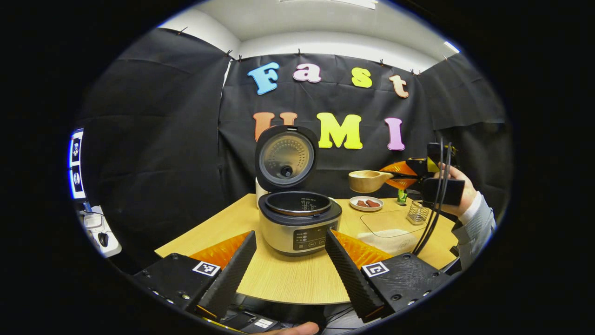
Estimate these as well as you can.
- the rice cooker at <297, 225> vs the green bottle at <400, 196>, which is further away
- The green bottle.
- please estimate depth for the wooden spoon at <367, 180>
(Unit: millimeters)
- 287mm.
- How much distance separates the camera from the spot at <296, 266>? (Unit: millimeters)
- 298mm.
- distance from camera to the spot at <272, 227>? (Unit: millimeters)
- 323mm.
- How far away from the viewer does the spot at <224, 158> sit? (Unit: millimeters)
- 1002mm.
